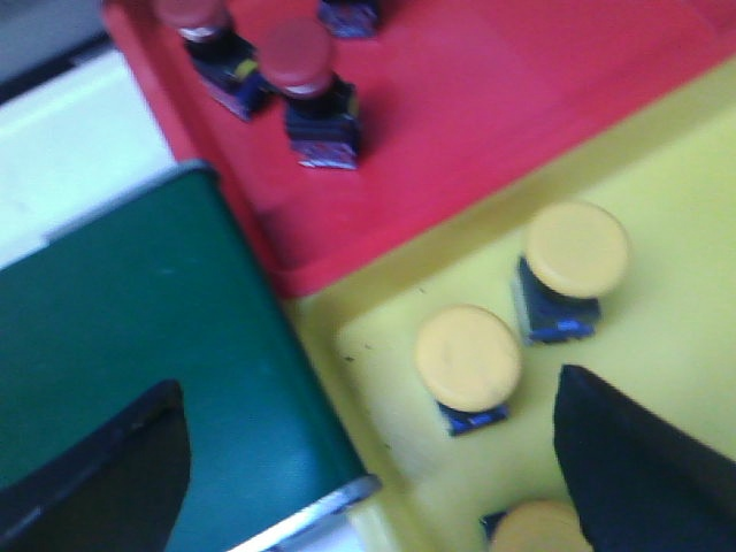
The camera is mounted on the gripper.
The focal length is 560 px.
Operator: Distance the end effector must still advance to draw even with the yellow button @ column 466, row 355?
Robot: 3.2 inches
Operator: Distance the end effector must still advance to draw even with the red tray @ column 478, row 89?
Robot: 10.0 inches
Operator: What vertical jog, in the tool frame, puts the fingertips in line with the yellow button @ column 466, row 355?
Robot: 1.2 inches down
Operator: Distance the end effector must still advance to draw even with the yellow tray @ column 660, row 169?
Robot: 8.1 inches
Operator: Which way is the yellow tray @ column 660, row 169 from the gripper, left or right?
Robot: right
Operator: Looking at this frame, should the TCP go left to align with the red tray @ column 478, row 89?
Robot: nope
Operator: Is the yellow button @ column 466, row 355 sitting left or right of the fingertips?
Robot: right
